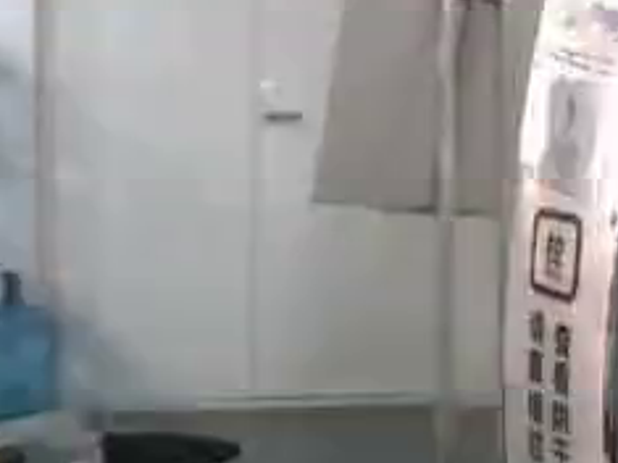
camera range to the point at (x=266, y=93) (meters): 3.878
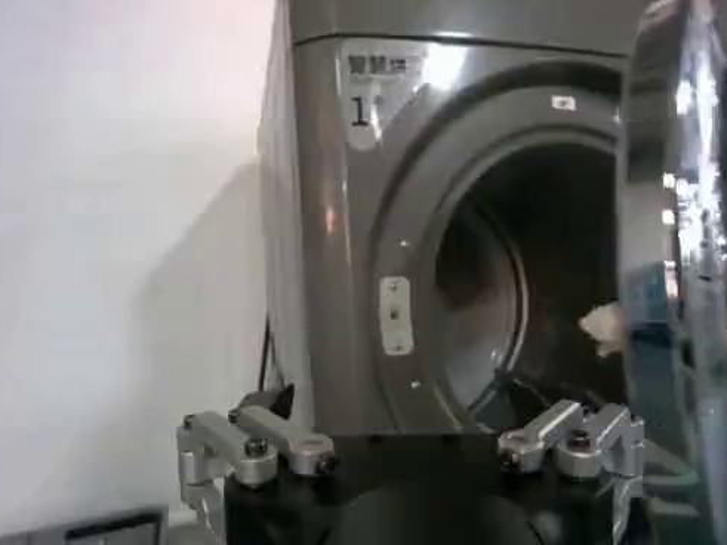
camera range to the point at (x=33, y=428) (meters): 1.081
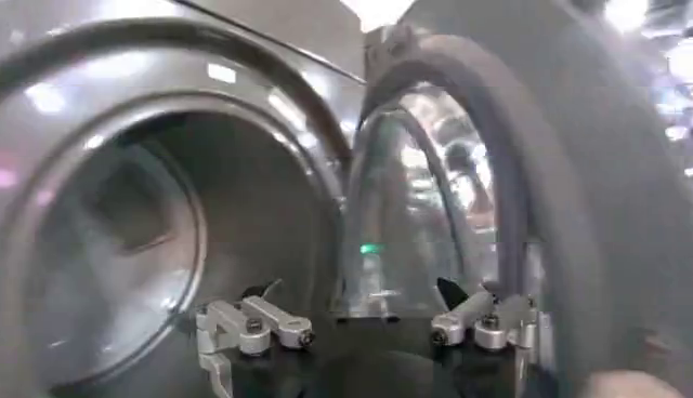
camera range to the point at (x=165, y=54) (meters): 0.385
